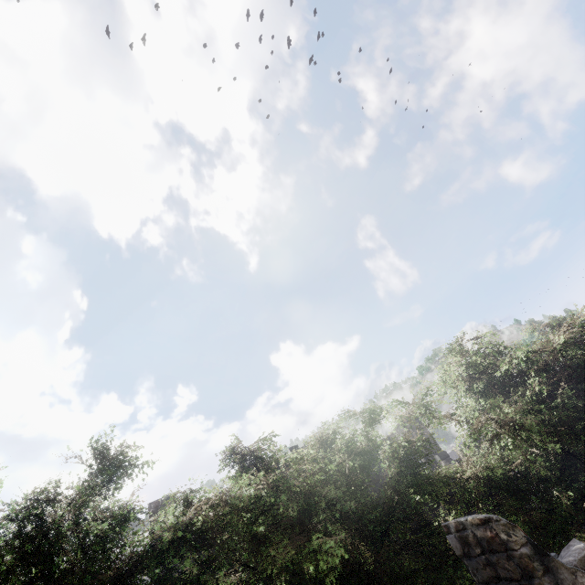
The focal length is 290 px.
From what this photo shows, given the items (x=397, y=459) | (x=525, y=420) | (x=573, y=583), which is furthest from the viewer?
(x=525, y=420)

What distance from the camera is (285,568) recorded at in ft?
23.7

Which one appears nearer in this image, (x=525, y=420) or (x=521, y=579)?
(x=521, y=579)

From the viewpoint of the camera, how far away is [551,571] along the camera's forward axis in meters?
4.38

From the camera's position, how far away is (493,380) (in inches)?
509

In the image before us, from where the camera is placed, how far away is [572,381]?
34.1 feet

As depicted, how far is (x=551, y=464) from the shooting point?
11195 millimetres

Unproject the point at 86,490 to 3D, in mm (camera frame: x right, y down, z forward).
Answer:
(-4578, 4395, 6496)

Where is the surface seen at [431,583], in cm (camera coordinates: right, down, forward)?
(427, 893, 897)

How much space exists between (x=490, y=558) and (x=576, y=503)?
33.8 ft

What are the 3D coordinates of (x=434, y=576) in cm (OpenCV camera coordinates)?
(434, 867, 894)

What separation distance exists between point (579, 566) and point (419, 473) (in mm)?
4283

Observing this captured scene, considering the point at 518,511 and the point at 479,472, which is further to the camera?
the point at 479,472

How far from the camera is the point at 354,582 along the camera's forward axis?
24.1 feet

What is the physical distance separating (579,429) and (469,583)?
6.57 m

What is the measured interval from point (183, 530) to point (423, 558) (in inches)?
364

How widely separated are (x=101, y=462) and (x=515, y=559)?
8466 millimetres

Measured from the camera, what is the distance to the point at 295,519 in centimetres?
706

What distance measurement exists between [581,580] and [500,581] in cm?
109

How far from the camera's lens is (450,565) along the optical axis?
899 centimetres

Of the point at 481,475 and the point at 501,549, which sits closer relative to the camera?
the point at 501,549

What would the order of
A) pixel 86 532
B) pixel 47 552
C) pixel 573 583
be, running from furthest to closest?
pixel 86 532 → pixel 47 552 → pixel 573 583

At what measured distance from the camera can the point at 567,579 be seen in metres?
4.26
